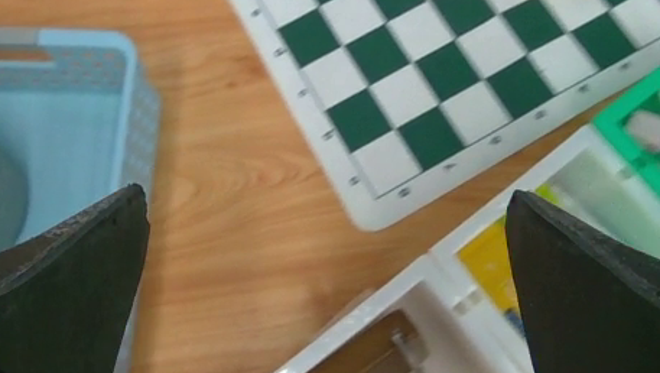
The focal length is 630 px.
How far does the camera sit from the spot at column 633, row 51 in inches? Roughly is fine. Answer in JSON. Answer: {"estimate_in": 17}
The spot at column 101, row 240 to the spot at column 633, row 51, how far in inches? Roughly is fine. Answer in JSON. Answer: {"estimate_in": 17}
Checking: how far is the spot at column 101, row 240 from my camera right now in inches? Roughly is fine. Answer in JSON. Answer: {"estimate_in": 5}
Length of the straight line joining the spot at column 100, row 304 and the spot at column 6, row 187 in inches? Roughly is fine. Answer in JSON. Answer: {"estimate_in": 14}
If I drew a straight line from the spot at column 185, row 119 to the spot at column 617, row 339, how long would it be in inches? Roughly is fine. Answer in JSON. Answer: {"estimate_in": 16}
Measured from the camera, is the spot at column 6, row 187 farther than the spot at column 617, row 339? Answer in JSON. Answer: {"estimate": true}
